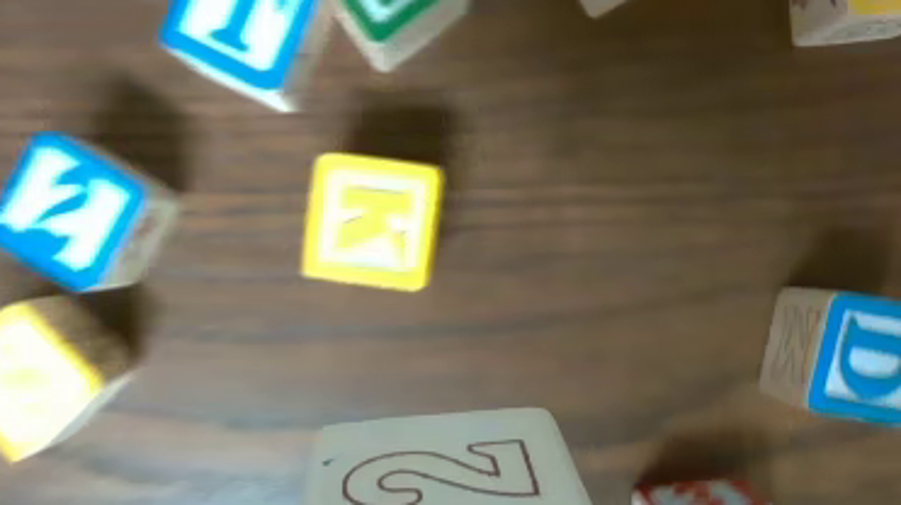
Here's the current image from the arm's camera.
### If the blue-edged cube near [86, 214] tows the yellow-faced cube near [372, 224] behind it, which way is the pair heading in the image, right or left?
Left

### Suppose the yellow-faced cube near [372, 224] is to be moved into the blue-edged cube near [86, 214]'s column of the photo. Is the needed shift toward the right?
No

